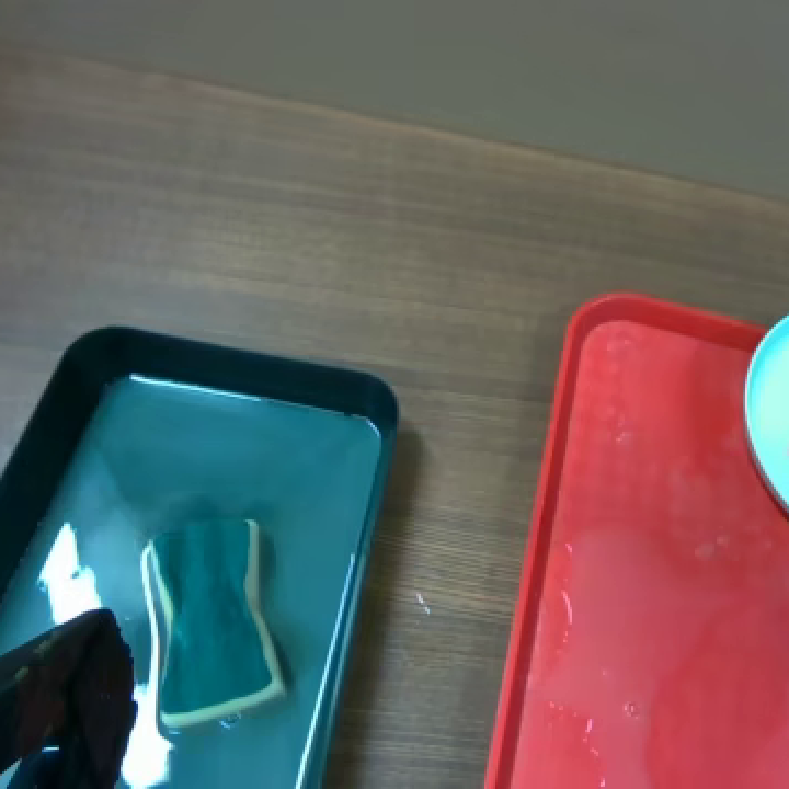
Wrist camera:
Please estimate the real-world length of the single sponge at (211, 625), taking its longest visible dimension. Roughly is fine. Write numbers in words. Answer: nine centimetres
need width of the single sponge at (211, 625)
Roughly is fine. Write numbers in words. Answer: five centimetres
